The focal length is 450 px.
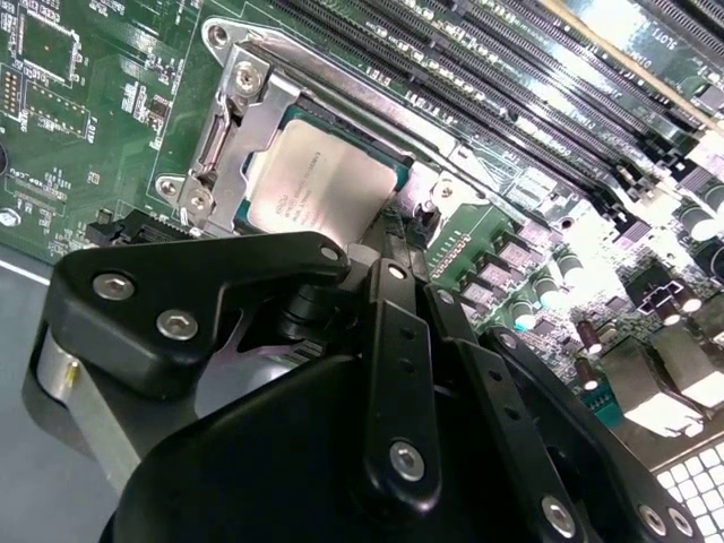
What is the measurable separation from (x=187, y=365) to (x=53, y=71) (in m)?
0.124

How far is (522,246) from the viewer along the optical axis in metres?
0.154

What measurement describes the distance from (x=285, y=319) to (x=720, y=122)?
119mm

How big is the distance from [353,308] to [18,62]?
130 millimetres

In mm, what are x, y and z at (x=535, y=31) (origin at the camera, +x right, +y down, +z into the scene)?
(47, -63, 118)

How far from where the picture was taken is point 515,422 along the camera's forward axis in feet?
0.259

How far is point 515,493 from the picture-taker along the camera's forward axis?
0.065 m

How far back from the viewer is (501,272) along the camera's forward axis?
16.0 cm

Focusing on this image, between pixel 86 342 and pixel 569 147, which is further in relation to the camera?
pixel 569 147

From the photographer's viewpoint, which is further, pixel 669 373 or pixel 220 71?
pixel 669 373

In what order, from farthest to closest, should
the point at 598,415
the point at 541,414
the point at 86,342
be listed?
the point at 598,415, the point at 541,414, the point at 86,342

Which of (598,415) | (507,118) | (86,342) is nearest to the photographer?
(86,342)

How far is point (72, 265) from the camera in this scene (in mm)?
71

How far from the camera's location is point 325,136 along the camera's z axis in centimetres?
13.5

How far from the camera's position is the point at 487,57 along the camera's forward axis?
0.404 feet

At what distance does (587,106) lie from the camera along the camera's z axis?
12.9 cm

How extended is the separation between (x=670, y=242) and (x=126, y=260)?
0.551 ft

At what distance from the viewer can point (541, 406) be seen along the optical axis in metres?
0.102

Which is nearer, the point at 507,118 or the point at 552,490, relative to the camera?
the point at 552,490

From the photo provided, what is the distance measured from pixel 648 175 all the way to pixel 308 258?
10.3 cm

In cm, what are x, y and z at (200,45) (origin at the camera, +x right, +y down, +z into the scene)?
(-4.6, -6.5, 13.0)

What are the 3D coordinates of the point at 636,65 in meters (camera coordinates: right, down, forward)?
(0.076, -0.056, 0.122)
